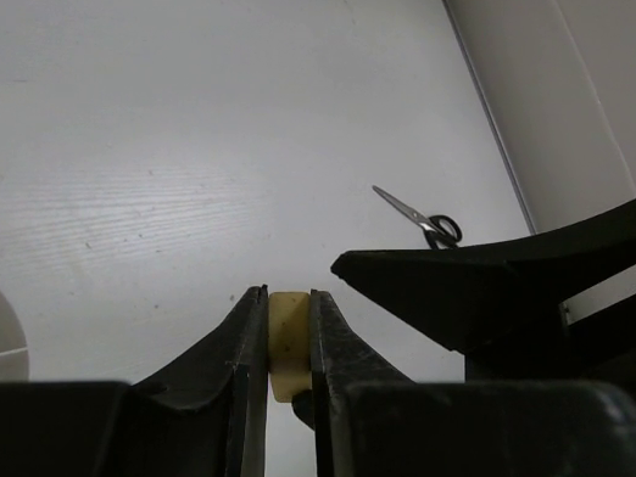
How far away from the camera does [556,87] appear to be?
2.622 ft

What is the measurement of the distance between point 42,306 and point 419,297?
11.28 inches

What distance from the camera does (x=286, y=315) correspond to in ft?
0.444

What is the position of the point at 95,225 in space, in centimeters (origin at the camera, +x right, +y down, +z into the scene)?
(-18.0, -1.0, 38.2)

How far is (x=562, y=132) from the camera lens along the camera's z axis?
31.55 inches

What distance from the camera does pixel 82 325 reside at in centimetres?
35.5

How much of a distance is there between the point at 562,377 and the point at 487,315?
0.034 m

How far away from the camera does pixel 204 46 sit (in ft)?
1.650

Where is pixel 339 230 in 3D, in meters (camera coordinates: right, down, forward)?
(0.024, -0.009, 0.540)

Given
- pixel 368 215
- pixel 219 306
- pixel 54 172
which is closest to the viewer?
pixel 54 172

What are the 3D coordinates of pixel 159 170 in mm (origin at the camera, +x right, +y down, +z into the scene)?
(-144, -61, 430)

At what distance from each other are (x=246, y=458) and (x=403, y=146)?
61.1 centimetres

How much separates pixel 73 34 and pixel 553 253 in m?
0.433

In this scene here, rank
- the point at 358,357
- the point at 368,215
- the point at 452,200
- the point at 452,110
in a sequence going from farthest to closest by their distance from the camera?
the point at 452,110
the point at 452,200
the point at 368,215
the point at 358,357

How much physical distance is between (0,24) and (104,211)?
173 mm

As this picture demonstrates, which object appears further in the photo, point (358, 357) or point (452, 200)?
point (452, 200)

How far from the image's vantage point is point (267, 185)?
49.8 centimetres

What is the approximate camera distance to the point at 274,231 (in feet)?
1.598

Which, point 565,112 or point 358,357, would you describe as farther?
point 565,112

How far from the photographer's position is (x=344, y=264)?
0.190m

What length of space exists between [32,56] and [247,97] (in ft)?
0.674

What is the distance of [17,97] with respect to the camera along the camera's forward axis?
1.230 ft

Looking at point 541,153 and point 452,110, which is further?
point 541,153
